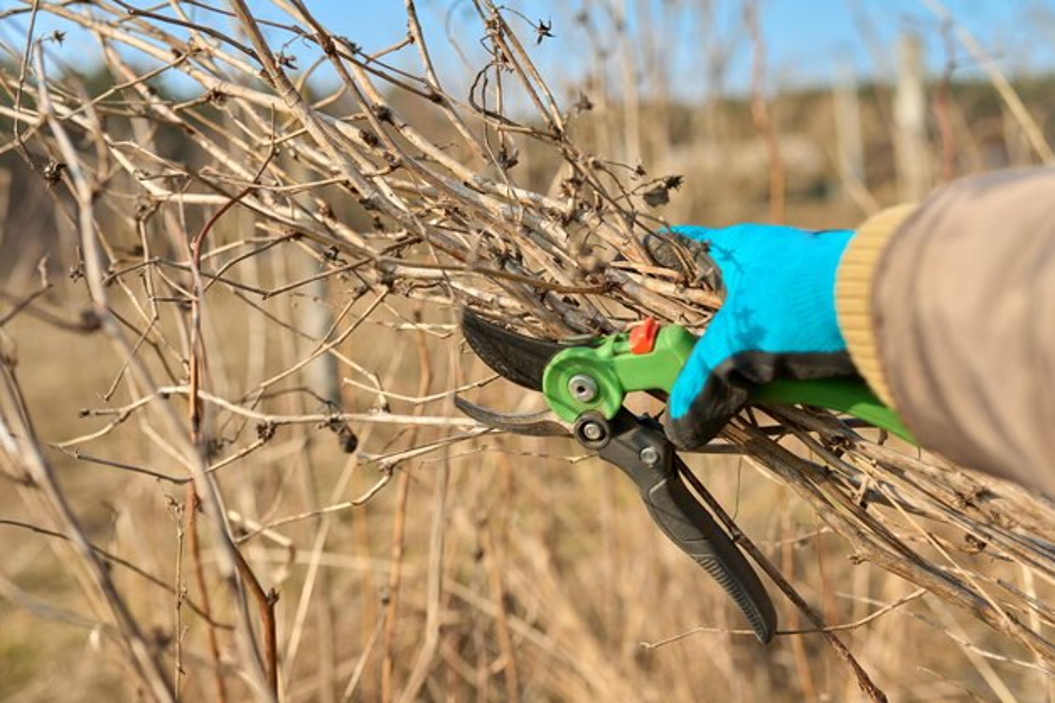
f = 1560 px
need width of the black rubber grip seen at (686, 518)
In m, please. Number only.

0.021

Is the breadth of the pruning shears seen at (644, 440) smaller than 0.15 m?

Yes

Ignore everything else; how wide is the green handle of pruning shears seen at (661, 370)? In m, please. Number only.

0.027

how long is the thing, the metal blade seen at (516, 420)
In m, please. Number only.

0.055

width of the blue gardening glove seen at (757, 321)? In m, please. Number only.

0.103

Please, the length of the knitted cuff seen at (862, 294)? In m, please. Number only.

0.072

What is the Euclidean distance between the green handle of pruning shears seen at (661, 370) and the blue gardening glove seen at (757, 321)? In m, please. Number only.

0.056

